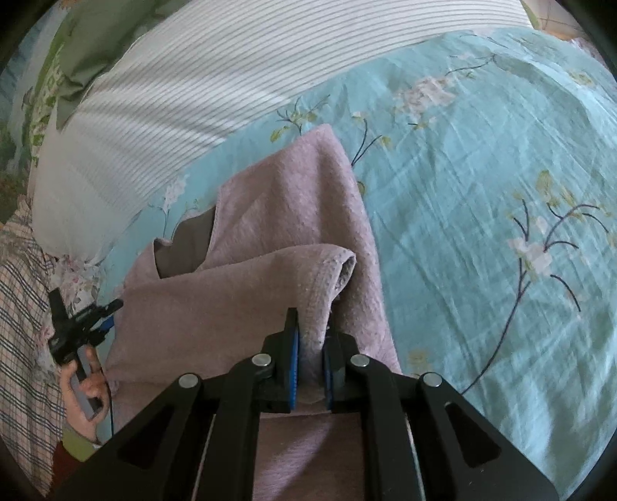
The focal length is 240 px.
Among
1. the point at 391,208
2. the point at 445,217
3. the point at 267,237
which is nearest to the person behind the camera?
the point at 445,217

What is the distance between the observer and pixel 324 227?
15.1 cm

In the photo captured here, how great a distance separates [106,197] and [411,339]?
2.010 feet

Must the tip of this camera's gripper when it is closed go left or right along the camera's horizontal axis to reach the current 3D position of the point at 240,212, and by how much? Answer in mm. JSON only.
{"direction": "left", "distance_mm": 62}

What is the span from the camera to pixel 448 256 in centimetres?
10.9

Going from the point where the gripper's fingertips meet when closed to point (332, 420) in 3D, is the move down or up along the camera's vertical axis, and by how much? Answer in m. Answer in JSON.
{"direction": "down", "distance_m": 0.048}

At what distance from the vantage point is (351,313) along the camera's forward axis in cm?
11.1

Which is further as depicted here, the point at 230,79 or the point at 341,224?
the point at 230,79

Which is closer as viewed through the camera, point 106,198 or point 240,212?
point 240,212

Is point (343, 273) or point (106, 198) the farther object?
point (106, 198)

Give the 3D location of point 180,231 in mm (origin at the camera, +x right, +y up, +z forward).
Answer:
(-156, 29, 268)

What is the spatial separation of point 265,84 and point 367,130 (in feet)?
0.757

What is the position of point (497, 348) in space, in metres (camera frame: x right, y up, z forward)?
(0.086, -0.042, 0.075)

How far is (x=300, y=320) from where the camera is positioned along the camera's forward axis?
0.339ft

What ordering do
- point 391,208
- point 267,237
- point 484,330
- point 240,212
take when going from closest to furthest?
point 484,330 < point 391,208 < point 267,237 < point 240,212

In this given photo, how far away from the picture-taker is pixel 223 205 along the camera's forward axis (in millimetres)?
240

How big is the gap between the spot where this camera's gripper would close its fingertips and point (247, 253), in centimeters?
8.5

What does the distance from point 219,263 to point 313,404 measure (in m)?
0.150

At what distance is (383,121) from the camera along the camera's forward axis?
0.165 m

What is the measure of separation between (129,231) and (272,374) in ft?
1.904

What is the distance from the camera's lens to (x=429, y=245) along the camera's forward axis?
118 mm

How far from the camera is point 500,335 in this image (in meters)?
0.076

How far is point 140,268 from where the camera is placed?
0.311 m

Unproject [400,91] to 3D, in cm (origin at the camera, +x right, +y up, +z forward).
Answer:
(8.5, 14.7, 16.6)

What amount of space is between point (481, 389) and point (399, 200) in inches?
4.58

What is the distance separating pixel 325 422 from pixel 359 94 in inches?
10.52

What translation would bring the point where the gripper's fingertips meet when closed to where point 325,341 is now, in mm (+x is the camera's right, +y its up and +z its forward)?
(7, 1, -36)
